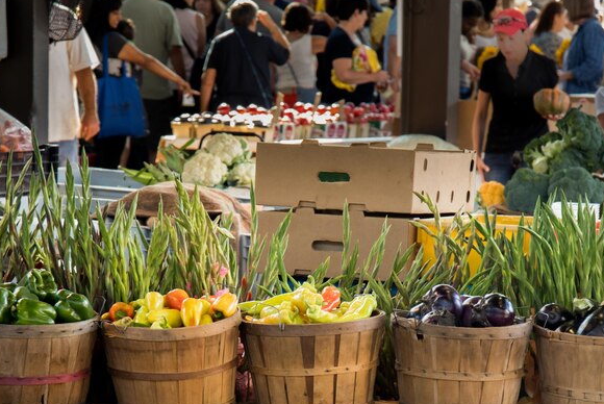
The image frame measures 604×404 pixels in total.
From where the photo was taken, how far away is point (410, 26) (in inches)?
369

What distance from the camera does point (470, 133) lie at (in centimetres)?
1001

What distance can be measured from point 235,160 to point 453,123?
1713mm

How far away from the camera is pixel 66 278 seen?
394 cm

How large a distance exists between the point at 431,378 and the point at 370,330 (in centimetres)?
17

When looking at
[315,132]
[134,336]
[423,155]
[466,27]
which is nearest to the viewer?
[134,336]

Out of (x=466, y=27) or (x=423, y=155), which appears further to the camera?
(x=466, y=27)

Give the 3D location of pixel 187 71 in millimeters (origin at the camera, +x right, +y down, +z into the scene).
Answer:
(-908, -1041, 14021)

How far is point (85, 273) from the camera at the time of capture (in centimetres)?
392

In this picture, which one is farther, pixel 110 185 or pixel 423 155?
pixel 110 185

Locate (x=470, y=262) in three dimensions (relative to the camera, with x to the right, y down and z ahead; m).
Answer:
(0.49, 0.18, 5.12)

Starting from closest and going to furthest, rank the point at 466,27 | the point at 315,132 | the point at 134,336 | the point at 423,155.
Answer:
1. the point at 134,336
2. the point at 423,155
3. the point at 315,132
4. the point at 466,27

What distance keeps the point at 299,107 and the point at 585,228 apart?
7415mm

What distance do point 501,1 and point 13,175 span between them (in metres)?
9.74

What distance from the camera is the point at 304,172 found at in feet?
18.4

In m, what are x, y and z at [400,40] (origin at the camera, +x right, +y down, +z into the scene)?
(0.53, -0.88, 9.51)

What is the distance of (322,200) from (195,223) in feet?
5.69

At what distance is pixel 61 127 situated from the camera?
9.79 meters

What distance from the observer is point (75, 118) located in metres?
9.91

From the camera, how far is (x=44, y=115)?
827cm

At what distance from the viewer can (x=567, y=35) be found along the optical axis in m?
14.9

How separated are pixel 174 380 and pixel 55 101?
6.35m

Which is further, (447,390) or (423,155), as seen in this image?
(423,155)
